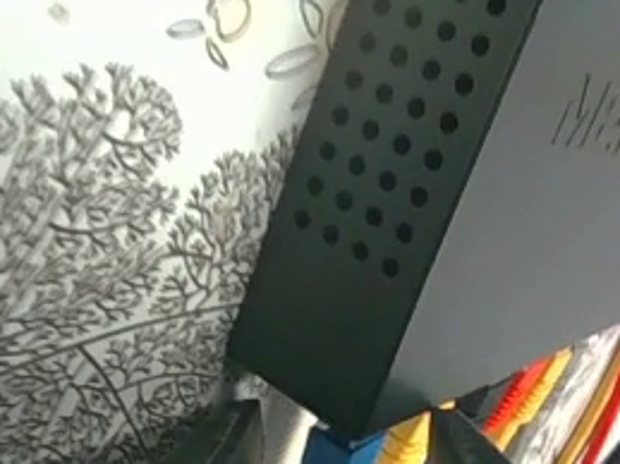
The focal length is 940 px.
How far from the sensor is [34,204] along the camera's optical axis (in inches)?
3.81

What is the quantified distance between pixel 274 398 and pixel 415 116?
0.195 feet

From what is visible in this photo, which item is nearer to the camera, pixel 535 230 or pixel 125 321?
pixel 125 321

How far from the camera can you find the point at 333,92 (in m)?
0.125

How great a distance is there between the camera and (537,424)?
0.332 metres

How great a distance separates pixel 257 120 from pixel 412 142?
0.065 ft

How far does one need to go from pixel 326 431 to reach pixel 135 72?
0.077m

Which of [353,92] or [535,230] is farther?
[535,230]

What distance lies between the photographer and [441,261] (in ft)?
0.404

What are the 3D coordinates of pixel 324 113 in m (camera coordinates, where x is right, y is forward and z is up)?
(0.002, 0.126, 0.015)

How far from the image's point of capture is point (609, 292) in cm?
20.7

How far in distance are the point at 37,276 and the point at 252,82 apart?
0.115ft

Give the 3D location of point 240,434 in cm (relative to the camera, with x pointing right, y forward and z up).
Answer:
(-0.9, 12.6, -2.7)

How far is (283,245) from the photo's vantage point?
0.429ft

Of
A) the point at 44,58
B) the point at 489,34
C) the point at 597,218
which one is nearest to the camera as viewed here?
the point at 44,58

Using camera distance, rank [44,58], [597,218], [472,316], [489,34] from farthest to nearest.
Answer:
1. [597,218]
2. [472,316]
3. [489,34]
4. [44,58]

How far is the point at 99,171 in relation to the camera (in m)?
0.102

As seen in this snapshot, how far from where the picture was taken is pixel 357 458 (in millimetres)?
155

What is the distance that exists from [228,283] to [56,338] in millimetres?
30

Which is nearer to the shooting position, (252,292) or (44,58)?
(44,58)

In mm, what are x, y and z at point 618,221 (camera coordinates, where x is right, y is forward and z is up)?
(62, 186, 2)

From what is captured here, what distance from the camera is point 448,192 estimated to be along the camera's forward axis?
11.9 cm

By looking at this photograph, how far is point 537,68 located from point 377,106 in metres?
0.021
